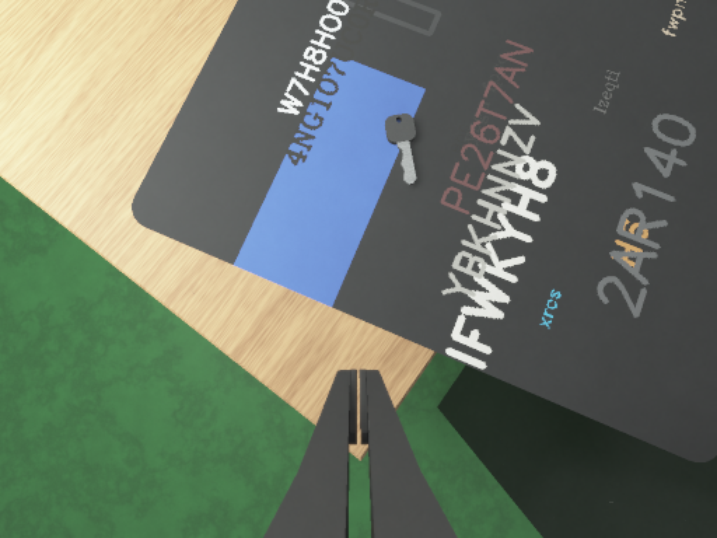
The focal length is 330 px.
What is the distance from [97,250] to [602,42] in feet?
1.234

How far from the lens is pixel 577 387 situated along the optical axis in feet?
0.669

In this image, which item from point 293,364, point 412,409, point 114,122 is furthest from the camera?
point 412,409

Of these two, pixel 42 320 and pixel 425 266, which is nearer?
pixel 425 266

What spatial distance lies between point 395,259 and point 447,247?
35mm

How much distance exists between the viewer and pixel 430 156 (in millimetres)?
223

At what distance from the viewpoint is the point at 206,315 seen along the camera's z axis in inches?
8.27

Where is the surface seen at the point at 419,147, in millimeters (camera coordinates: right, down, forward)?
(41, -82, 223)

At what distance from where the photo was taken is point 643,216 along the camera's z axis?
218 millimetres

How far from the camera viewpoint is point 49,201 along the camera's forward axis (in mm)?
220

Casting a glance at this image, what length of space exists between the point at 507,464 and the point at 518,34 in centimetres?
56.0

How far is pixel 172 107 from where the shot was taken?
0.748 ft

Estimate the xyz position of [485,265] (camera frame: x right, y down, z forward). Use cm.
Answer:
(8.2, -0.2, 21.3)

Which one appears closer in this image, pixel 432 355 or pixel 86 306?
pixel 432 355

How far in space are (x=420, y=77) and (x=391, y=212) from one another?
99 mm

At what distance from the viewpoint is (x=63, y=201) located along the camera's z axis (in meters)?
0.220

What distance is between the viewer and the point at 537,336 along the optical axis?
0.208m
